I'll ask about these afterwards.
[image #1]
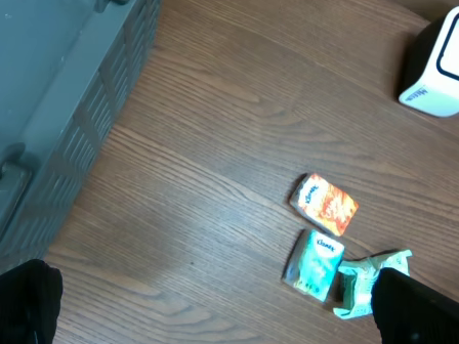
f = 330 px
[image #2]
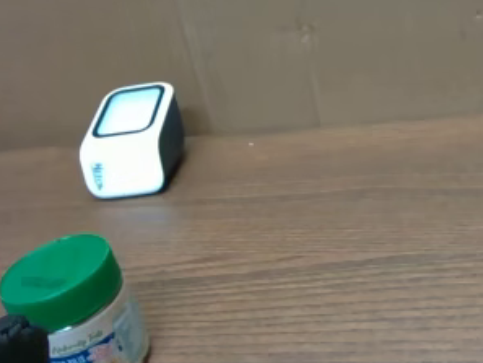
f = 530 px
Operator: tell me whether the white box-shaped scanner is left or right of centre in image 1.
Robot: Right
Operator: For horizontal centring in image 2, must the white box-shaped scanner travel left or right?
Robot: Right
